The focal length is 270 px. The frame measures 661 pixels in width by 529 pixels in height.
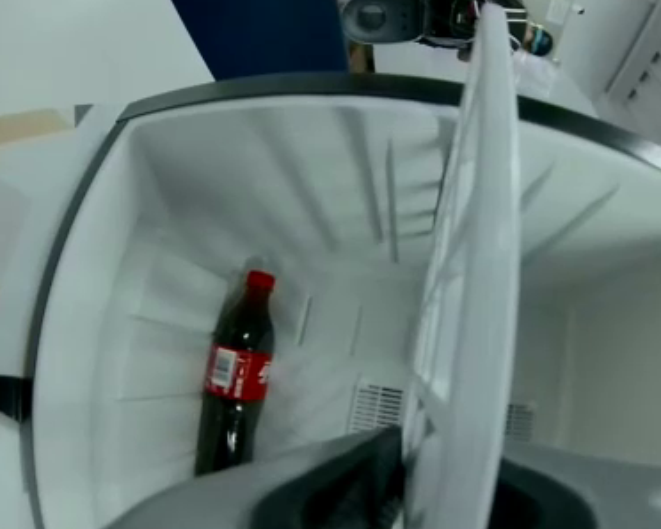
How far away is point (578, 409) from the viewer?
0.181m

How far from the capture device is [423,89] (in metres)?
0.117

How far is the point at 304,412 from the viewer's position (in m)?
0.273

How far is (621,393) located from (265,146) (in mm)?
346

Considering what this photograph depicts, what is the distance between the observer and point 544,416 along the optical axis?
0.708 feet

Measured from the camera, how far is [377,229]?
0.220 m

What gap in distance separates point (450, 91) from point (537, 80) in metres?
3.425

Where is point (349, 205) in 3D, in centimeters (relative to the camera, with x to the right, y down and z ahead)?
(1.3, -4.4, 20.0)

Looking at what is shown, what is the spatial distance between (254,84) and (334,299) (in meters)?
0.222

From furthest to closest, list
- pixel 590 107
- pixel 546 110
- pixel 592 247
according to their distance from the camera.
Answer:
pixel 590 107, pixel 592 247, pixel 546 110

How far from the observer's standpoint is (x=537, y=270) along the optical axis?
20.5cm

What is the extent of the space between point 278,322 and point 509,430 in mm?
299

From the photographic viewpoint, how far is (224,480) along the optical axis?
6.5 centimetres

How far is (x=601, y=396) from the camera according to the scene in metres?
0.154

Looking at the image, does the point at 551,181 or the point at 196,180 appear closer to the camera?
the point at 551,181

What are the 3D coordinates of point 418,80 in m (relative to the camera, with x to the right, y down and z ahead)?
(0.040, -0.095, 0.120)

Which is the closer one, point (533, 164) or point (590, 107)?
point (533, 164)

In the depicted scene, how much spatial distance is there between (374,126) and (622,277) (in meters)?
0.253

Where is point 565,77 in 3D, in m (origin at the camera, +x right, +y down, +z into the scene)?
(2.477, -2.294, 2.009)

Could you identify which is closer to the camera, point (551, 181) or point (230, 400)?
point (551, 181)

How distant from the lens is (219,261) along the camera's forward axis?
283mm

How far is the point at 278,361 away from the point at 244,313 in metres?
0.065

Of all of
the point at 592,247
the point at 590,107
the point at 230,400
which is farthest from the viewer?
the point at 590,107
